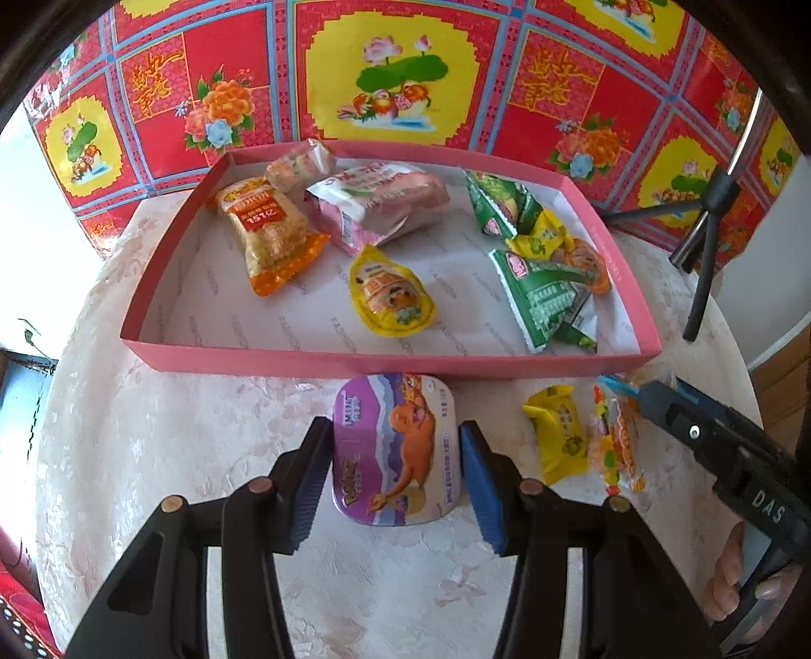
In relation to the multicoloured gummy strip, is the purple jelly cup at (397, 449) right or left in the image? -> Left.
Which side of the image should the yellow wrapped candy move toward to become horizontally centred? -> Left.
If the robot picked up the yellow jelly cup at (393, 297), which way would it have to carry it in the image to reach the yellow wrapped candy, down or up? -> Down.
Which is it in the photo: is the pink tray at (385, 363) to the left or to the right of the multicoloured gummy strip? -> Left.
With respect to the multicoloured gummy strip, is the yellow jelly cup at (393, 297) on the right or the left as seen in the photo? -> Left.
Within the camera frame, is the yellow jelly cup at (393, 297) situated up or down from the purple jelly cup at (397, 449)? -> Up.
